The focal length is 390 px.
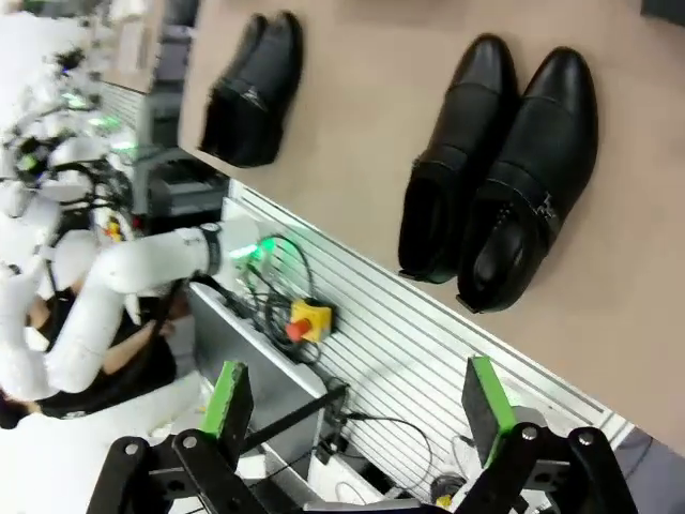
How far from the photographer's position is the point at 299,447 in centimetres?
92.8

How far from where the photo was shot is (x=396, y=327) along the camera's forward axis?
28.22 inches

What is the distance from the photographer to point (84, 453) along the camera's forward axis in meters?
1.484

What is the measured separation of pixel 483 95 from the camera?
33.7 centimetres

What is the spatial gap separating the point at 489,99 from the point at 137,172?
1.784 meters

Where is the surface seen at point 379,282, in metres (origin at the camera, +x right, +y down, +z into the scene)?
(0.068, 0.033, 0.727)

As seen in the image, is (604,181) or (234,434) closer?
(234,434)

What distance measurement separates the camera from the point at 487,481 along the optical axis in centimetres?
7.7

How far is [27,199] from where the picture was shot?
63.5 cm

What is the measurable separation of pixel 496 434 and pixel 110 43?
8.596 ft

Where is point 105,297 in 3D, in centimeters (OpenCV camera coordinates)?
(-47.4, 6.5, 67.3)

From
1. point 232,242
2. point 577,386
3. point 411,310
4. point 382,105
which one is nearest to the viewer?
point 577,386

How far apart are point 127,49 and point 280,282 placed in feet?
5.288

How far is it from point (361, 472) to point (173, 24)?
193.7 centimetres

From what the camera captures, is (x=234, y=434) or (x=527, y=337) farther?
(x=527, y=337)

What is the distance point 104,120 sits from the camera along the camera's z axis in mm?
2038

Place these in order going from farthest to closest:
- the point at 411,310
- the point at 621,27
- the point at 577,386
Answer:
the point at 411,310 → the point at 577,386 → the point at 621,27

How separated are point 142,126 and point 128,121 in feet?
0.676

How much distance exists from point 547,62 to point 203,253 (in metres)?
0.771

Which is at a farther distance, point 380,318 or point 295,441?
point 295,441

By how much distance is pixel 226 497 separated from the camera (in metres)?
0.076

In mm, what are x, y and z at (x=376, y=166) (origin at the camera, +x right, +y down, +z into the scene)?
(44, -131, 507)

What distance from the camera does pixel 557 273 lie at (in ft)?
1.207
